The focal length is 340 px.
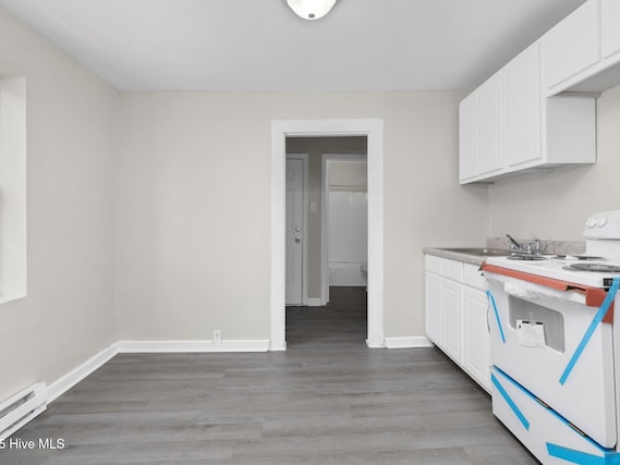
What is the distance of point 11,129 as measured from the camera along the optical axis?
202 centimetres

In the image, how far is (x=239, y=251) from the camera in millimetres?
3117

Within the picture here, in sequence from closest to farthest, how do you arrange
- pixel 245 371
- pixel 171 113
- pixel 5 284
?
pixel 5 284 < pixel 245 371 < pixel 171 113

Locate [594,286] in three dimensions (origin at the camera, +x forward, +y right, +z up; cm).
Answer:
(119, 101, -19)

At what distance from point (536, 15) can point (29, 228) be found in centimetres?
329

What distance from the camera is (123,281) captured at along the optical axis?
122 inches

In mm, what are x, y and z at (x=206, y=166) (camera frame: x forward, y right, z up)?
(3101, -942, 606)

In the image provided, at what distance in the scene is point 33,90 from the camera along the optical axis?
2.11 meters

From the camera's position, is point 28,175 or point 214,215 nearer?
point 28,175

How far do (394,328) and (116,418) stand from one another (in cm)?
222

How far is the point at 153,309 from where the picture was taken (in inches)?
122

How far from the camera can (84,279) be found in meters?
2.63

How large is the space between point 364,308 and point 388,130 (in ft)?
8.10

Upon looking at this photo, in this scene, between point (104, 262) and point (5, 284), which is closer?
point (5, 284)

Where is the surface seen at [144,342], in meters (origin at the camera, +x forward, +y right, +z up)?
(3.07, -1.49, -0.99)

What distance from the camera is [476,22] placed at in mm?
2076

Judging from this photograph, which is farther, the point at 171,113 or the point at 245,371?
the point at 171,113

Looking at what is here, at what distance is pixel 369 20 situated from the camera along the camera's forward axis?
2.05 meters

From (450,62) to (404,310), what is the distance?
2102 millimetres

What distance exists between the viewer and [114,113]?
3045 millimetres

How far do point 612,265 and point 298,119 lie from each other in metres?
2.48

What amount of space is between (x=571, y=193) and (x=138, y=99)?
137 inches

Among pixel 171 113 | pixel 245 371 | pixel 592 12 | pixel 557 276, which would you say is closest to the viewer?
pixel 557 276
